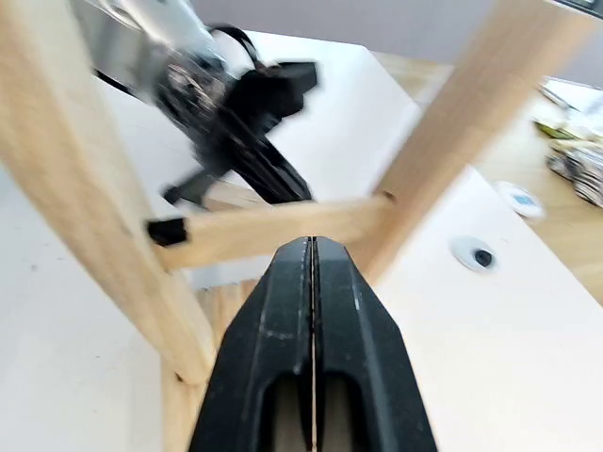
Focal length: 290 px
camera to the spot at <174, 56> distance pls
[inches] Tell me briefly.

The spot at <174, 56> lies at roughly 7.8 in from the camera.

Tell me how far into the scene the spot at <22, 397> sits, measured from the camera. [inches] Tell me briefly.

The z-distance from the camera to the spot at <22, 397> is 7.1 in.

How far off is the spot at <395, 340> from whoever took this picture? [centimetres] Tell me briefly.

The estimated depth of the spot at <395, 340> from the camera is 6.0 cm.

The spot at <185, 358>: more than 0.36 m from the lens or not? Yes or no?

no

